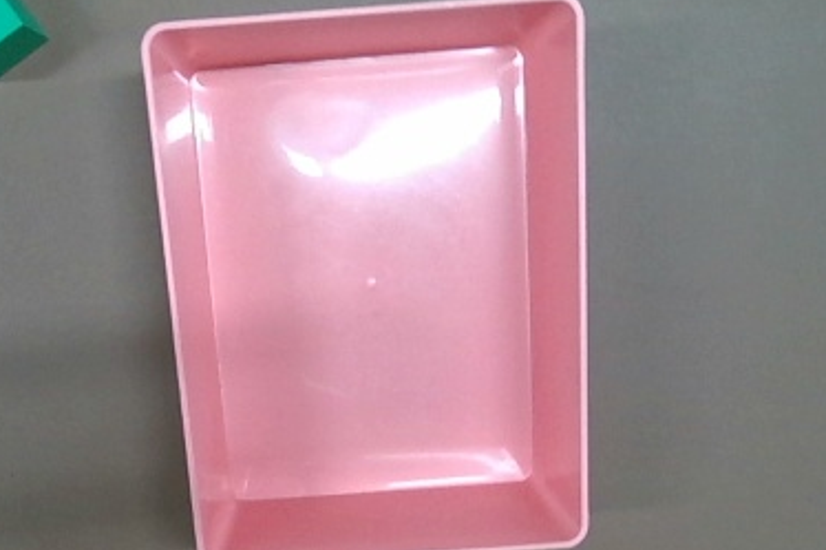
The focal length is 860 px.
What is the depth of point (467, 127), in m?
0.566
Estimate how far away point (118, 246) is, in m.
0.584
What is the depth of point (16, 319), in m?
0.595
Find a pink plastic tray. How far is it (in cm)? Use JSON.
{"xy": [369, 168], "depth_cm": 57.3}
